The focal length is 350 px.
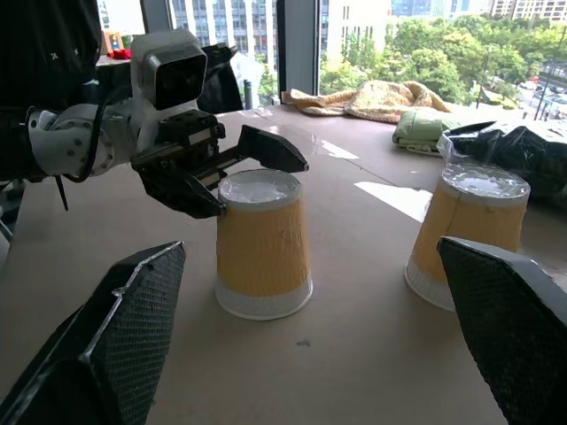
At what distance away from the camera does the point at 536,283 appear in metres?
0.068

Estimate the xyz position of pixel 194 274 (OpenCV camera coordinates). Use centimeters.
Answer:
(-7.0, 5.0, 28.8)

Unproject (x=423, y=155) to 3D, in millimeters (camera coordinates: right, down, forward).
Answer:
(206, -84, 496)

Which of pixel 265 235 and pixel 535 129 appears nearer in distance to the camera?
pixel 265 235

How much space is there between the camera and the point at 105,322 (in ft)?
0.202

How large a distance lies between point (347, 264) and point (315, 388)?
0.118 meters

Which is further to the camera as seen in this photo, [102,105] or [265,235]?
[102,105]

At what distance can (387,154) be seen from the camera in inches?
19.84

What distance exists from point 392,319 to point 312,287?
0.208ft

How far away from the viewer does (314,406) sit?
18.8 cm

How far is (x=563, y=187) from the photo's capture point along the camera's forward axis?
1.073 ft

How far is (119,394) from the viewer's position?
0.063m

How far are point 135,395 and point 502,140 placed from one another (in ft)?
1.368

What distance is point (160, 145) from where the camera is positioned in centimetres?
25.7

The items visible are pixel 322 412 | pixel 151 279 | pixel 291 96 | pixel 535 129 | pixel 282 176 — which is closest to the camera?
pixel 151 279

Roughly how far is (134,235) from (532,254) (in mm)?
360

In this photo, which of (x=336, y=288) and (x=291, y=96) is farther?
(x=291, y=96)

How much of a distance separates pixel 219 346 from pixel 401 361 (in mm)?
114

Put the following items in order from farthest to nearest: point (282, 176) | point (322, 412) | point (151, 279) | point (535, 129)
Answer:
point (535, 129) > point (282, 176) > point (322, 412) > point (151, 279)

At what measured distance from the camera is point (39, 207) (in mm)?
402

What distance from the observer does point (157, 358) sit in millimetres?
78

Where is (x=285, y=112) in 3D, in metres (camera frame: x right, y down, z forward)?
(0.014, -0.211, 0.727)

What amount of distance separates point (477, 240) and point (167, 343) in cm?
21.1
